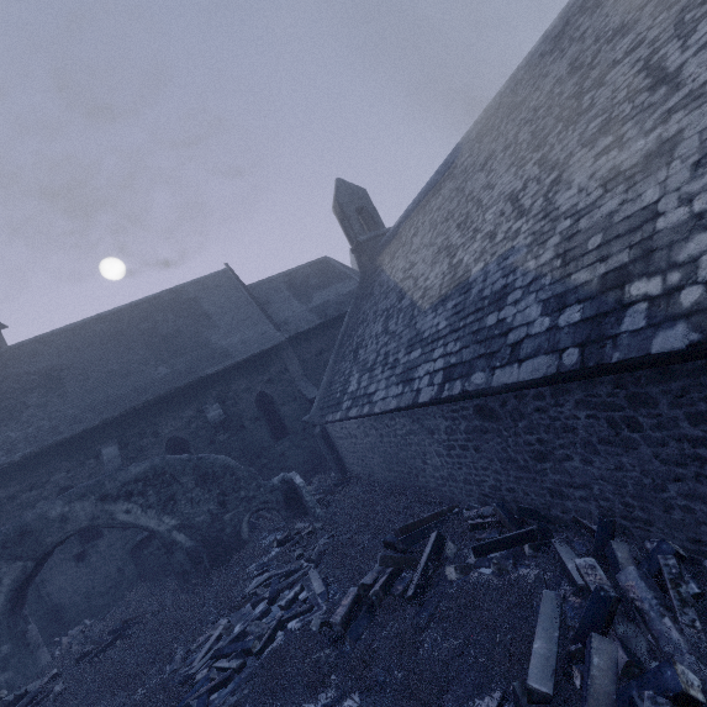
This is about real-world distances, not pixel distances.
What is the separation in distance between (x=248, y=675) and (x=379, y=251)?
16132 millimetres

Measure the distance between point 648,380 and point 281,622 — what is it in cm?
811

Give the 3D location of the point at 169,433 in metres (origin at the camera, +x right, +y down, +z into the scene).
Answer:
(-8.22, 3.61, 17.86)

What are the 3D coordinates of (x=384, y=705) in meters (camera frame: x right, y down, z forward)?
(0.40, 4.49, 4.93)

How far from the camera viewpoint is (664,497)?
173 inches

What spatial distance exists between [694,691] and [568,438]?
2.77 metres

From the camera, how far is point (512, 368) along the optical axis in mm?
5621

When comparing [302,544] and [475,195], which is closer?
[475,195]

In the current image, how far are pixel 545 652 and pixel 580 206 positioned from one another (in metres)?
5.55

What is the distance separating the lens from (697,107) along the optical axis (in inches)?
168

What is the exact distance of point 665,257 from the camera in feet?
12.9

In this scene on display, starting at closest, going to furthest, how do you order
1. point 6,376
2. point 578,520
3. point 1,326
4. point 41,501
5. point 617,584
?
point 617,584
point 578,520
point 41,501
point 6,376
point 1,326

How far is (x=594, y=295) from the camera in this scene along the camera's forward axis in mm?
4679

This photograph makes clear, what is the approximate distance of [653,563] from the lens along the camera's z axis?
443 cm

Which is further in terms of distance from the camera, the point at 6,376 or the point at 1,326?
the point at 1,326

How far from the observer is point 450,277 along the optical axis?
9.13 meters

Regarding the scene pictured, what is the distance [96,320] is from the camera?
21.6 meters

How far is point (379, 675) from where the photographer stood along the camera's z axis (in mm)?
5140

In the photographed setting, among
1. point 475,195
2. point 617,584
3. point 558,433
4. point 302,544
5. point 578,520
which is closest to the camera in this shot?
point 617,584

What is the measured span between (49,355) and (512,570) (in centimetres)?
2246

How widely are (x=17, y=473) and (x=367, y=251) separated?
1741cm

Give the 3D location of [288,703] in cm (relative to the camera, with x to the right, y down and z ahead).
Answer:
(-92, 498, 554)

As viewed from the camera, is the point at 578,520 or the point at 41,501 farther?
the point at 41,501
